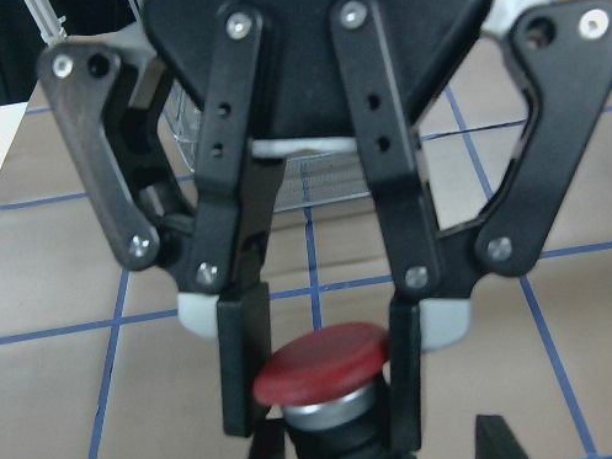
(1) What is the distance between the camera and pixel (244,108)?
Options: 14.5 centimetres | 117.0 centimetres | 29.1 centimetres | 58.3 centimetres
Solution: 14.5 centimetres
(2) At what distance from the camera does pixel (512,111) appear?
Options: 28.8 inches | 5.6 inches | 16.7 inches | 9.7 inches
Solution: 28.8 inches
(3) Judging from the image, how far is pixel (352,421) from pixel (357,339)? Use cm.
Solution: 2.3 centimetres
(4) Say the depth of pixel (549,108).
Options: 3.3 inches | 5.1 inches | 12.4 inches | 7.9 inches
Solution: 5.1 inches
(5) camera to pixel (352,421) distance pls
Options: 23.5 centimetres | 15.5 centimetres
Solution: 15.5 centimetres
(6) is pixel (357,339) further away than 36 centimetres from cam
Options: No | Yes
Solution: No
